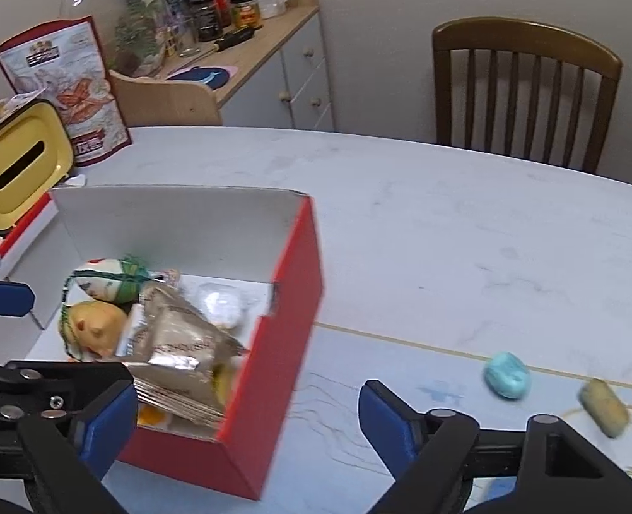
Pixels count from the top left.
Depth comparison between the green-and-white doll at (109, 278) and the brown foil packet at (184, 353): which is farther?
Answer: green-and-white doll
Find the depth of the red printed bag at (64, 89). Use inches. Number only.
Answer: 22.9
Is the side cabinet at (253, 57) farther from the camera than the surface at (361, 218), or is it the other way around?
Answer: side cabinet at (253, 57)
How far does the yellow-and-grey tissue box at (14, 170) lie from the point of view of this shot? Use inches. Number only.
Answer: 20.9
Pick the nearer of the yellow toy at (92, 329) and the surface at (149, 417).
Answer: surface at (149, 417)
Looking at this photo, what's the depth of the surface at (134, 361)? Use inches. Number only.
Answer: 11.5
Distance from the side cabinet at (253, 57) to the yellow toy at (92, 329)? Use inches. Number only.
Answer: 25.5
